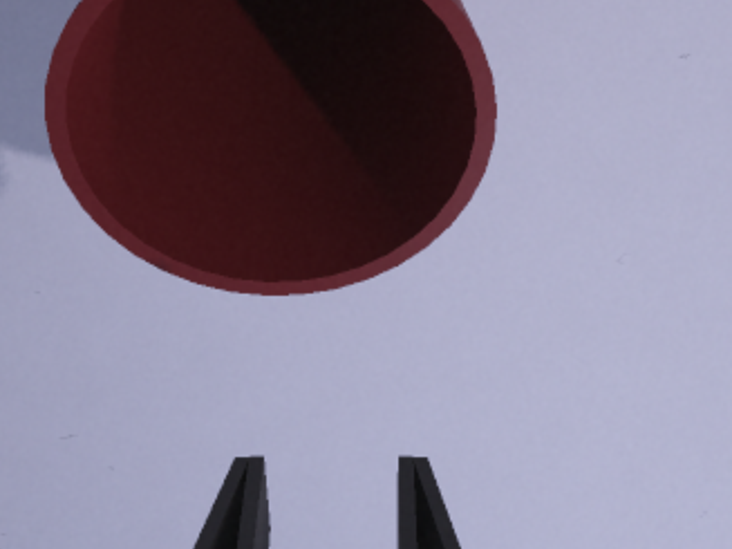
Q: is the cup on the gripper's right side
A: nope
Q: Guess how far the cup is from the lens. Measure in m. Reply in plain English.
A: About 0.225 metres from the camera.
